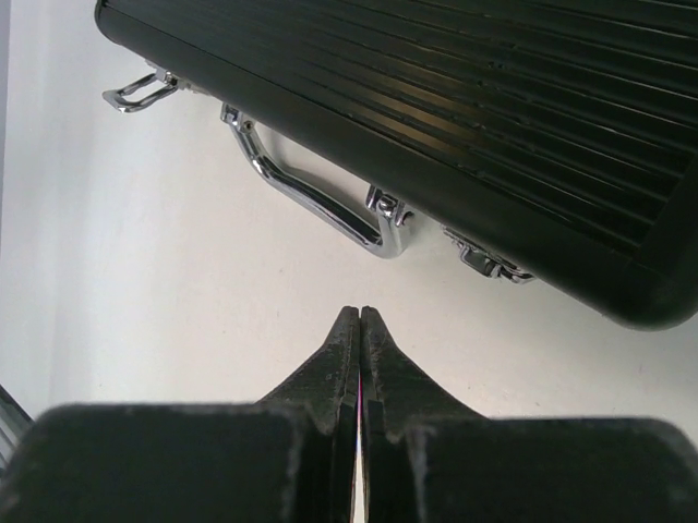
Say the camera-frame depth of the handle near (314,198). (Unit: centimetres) approximately 22.7 cm
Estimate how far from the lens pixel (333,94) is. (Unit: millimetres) approximately 144 mm
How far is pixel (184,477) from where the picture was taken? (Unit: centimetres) approximately 3.1 cm
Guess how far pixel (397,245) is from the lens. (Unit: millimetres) approximately 192 mm
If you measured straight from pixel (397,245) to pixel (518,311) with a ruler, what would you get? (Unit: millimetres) approximately 54 mm
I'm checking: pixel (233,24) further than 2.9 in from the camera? yes
